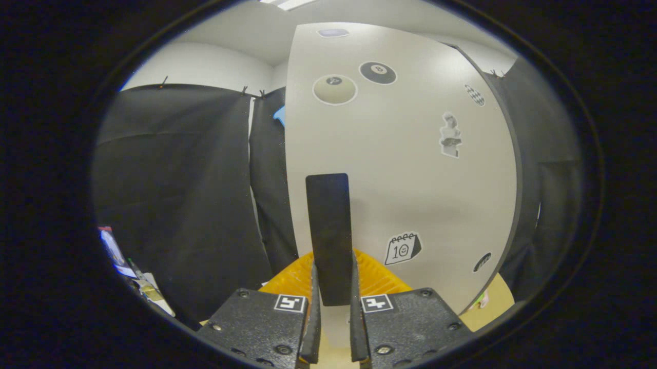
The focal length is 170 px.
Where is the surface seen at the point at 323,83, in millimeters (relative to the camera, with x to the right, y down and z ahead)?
(-11, -133, 146)

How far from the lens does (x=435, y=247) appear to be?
6.21 inches

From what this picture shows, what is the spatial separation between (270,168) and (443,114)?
1.10 metres

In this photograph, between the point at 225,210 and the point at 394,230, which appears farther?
the point at 225,210

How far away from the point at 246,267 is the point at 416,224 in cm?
128.7

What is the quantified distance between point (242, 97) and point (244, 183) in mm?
826

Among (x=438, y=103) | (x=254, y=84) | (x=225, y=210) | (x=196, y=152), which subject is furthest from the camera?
(x=254, y=84)

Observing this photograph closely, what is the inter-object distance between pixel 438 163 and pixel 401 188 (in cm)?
5.2

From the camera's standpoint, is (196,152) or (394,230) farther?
(196,152)

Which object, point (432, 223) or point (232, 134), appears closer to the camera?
point (432, 223)

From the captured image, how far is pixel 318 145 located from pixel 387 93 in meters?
0.10

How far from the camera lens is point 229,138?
974mm

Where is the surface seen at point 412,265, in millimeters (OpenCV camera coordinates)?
(92, 98, 161)

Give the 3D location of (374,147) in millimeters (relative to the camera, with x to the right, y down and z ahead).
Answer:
(39, -48, 151)

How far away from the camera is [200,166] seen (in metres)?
0.81

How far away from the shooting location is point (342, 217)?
4.57 inches

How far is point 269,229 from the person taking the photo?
1137 millimetres

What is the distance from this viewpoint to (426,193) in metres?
0.15

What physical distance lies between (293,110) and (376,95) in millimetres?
88

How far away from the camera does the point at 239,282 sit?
93.4cm

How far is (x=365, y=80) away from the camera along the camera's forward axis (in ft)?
0.47

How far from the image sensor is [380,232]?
15.9 cm

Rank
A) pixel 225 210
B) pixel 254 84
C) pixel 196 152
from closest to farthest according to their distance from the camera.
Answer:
pixel 196 152, pixel 225 210, pixel 254 84
